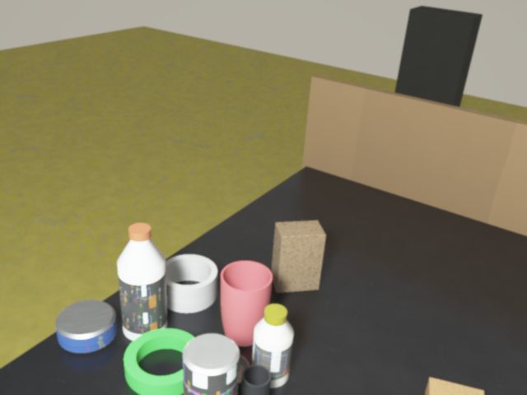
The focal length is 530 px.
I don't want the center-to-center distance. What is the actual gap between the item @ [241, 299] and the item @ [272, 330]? approximately 0.025 metres
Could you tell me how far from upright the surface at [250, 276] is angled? approximately 1°
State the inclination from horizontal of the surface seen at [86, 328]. approximately 0°
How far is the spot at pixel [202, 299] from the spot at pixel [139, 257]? approximately 0.161 metres
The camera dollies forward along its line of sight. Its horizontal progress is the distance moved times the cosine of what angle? approximately 28°
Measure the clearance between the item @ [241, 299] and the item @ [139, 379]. approximately 0.047 metres
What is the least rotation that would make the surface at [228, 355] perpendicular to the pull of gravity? approximately 0°
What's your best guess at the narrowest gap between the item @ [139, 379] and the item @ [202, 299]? approximately 0.065 metres
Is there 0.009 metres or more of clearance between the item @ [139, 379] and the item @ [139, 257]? no
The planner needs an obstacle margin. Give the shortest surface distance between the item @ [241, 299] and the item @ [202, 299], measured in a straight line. approximately 0.047 metres
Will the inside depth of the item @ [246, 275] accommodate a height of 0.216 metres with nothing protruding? no
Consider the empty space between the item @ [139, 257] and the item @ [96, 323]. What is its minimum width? approximately 0.008 metres
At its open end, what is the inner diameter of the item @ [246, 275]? approximately 0.069 metres
